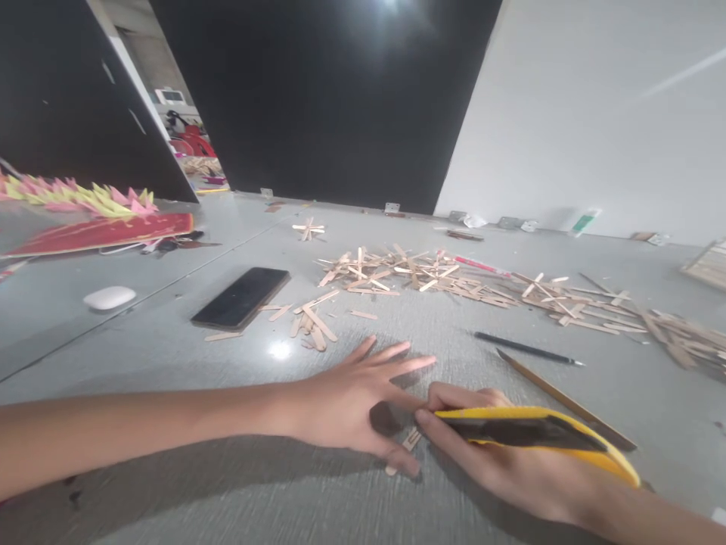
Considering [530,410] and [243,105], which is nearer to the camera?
[530,410]

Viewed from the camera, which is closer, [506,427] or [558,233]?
[506,427]

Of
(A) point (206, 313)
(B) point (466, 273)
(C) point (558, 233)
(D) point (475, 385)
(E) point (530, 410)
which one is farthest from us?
(C) point (558, 233)

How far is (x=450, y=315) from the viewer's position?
0.38 metres

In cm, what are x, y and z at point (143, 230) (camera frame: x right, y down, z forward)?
(-58.9, -15.0, 64.4)

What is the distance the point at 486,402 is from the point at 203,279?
0.48m

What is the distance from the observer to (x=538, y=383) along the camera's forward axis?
0.28 metres

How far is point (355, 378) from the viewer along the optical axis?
0.778 ft

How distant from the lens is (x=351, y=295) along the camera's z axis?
41.1 centimetres

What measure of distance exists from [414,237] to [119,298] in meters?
0.60

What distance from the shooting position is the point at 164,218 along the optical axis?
68.8cm

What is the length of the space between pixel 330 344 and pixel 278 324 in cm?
8.8

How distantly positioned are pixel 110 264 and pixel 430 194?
0.81 meters

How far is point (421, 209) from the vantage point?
2.563 feet

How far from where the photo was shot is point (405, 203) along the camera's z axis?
783mm

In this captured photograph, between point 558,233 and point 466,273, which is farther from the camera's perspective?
point 558,233

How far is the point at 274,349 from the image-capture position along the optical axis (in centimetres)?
31.3

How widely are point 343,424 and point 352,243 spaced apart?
1.538ft

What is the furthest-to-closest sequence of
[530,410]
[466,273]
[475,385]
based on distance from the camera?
1. [466,273]
2. [475,385]
3. [530,410]

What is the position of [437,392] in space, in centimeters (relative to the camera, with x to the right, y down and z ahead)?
(6.7, 14.3, 21.4)

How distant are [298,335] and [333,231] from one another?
1.342 ft

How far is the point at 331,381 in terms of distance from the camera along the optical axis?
232 millimetres

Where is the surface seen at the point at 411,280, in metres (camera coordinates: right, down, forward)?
(0.092, 0.019, 0.447)
